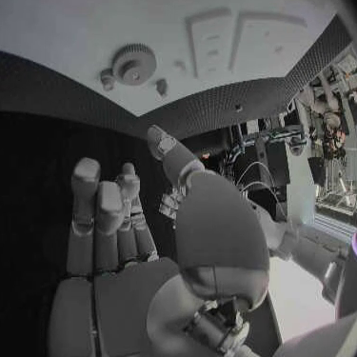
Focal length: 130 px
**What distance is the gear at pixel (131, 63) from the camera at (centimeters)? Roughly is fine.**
It's roughly 13cm from the lens.

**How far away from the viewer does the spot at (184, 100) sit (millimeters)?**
Depth: 300mm.

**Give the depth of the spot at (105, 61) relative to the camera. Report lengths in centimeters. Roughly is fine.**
12cm, roughly.

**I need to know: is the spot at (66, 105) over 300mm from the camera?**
No

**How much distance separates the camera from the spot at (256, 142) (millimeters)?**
Estimated at 1001mm.

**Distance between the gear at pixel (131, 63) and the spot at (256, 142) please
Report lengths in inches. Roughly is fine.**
~45in

